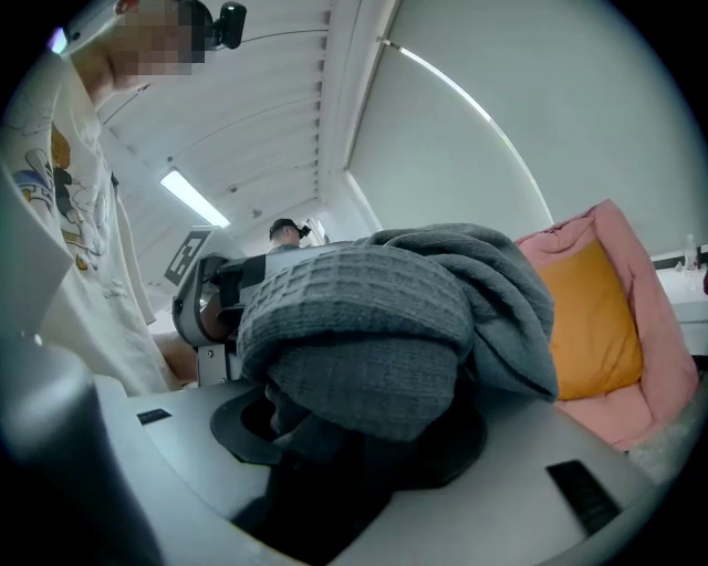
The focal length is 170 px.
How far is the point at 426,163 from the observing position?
114.6 cm

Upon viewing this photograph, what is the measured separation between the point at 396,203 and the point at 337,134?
1.142m

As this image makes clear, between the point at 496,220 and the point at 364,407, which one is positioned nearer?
the point at 364,407

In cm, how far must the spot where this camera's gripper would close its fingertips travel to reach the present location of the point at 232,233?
335.7

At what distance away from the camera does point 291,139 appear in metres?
1.625

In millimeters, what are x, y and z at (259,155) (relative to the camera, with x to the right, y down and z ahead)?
(-1087, -1529, 1566)

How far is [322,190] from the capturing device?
113.66 inches

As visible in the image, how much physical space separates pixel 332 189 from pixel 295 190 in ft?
2.128

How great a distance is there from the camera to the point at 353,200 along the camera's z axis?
2.289m

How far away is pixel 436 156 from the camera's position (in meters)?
1.031

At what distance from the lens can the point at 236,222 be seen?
7.808 ft

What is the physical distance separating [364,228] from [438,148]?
4.975ft

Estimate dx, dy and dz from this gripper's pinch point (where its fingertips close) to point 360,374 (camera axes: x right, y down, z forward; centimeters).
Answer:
(1.1, -1.9, -5.0)

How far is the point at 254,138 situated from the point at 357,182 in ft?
4.738

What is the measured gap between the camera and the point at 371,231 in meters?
2.306

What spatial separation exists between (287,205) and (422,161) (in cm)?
249.6

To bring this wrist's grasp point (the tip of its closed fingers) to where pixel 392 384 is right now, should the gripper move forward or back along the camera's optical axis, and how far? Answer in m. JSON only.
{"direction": "back", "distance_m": 0.052}

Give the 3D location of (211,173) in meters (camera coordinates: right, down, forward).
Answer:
(-1.552, -1.232, 1.344)

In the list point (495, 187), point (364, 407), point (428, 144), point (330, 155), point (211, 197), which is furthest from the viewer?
point (330, 155)

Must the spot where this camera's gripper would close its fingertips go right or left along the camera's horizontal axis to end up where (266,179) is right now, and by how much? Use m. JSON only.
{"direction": "left", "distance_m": 1.185}

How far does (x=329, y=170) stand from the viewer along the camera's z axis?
2.311 m

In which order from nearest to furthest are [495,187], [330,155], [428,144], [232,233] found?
1. [495,187]
2. [428,144]
3. [330,155]
4. [232,233]

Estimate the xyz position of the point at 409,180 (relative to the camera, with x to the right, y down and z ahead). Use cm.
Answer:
(57.6, -98.1, 140.9)

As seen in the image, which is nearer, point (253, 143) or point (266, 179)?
point (253, 143)

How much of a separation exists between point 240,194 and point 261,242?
1135 millimetres

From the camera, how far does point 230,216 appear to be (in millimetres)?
2157

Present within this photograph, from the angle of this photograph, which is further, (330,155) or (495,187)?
(330,155)
